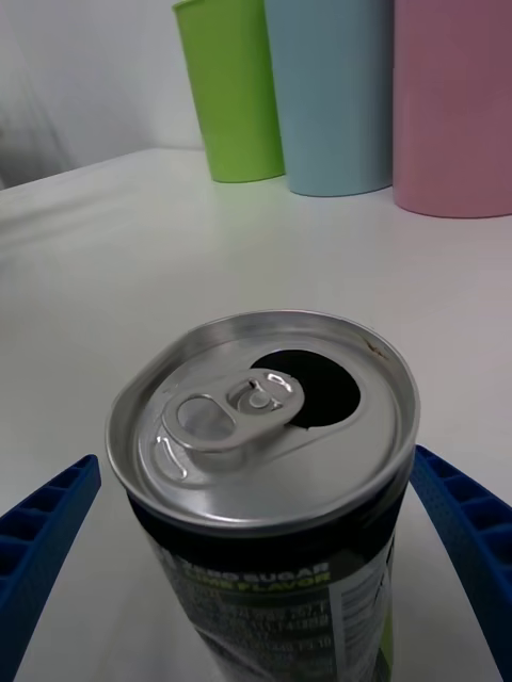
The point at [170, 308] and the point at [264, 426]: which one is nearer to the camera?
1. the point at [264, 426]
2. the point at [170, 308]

1. the point at [264, 426]

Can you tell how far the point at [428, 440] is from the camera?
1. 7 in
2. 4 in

1. 7 in

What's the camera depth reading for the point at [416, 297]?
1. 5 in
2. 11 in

2. 11 in

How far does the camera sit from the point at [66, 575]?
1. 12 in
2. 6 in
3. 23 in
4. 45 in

2. 6 in

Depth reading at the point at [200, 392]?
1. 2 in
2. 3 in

2. 3 in

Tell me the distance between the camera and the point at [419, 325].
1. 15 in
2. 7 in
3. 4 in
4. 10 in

4. 10 in

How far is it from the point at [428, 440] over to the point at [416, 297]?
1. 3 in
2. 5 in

2. 5 in

